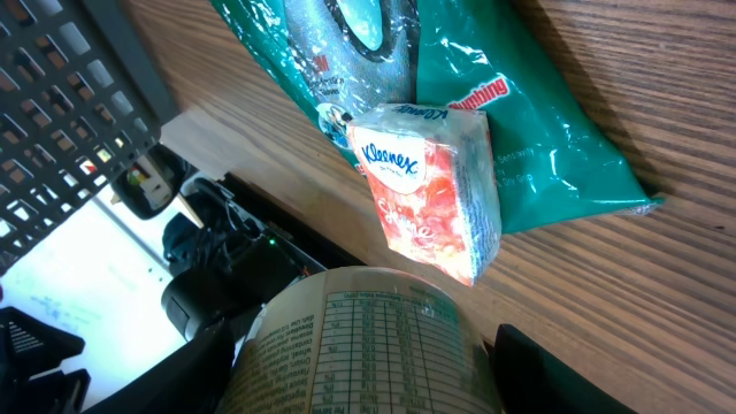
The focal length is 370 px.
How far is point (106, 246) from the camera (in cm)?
238.8
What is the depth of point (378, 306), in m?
0.08
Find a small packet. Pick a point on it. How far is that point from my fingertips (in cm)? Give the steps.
Where the fingertips would meet: pixel (363, 343), depth: about 9.5 cm
Small packet: pixel (420, 144), depth: about 13.1 cm
Ahead = object depth - fingertip depth = 13.1 - 9.5 = 3.6 cm
Right of the fingertips: about 2.0 cm
Down from the fingertips: about -5.7 cm
Total distance = sqrt(ahead^2 + right^2 + down^2) = sqrt(3.6^2 + 2.0^2 + (-5.7)^2) = 7.0 cm
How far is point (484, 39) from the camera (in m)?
0.12
